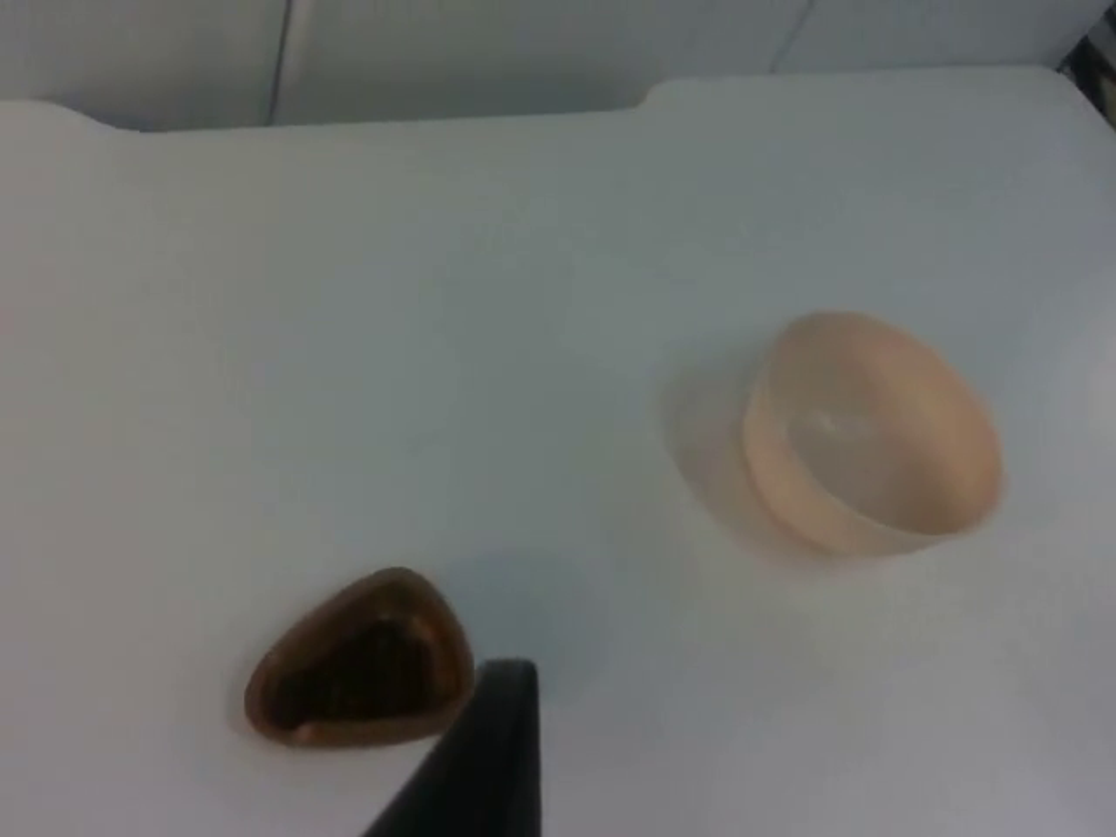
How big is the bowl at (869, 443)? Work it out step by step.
Real size ≈ 13.8 cm
Edges: (741, 433), (994, 433)
Size in pixels = 994 - 741 = 253 px
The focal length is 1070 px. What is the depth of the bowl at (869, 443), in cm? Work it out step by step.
Distance from the camera = focal length · real size / size in pixels = 1070 · 13.8 / 253 = 58.4 cm
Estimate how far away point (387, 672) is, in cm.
46.1
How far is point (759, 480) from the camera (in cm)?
58.1
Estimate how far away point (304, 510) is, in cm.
50.1
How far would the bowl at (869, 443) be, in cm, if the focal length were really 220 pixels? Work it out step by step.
Distance from the camera = focal length · real size / size in pixels = 220 · 13.8 / 253 = 12.0 cm
